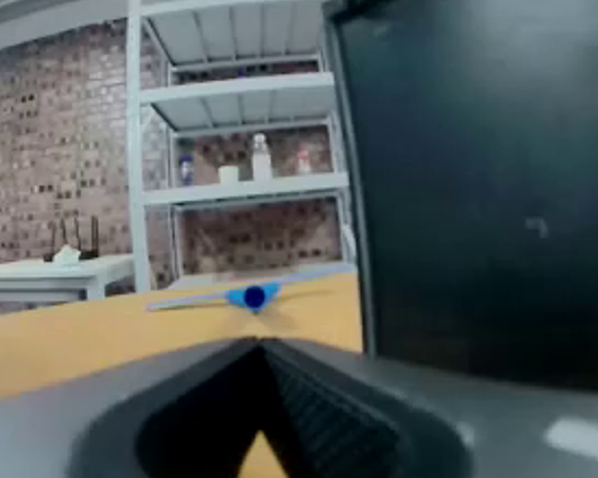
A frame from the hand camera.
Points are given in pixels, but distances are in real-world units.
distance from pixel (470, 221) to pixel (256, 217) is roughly 173.5 cm
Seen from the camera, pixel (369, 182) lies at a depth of 17.8 cm.
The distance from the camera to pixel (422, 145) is 15.6 cm.
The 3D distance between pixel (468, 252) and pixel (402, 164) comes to 5.2 cm.
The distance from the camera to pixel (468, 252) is 15.0 cm.
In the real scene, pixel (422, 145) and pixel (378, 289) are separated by 7.9 cm, point to point.
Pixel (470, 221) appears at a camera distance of 14.8 cm.
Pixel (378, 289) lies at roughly 18.4 cm from the camera.
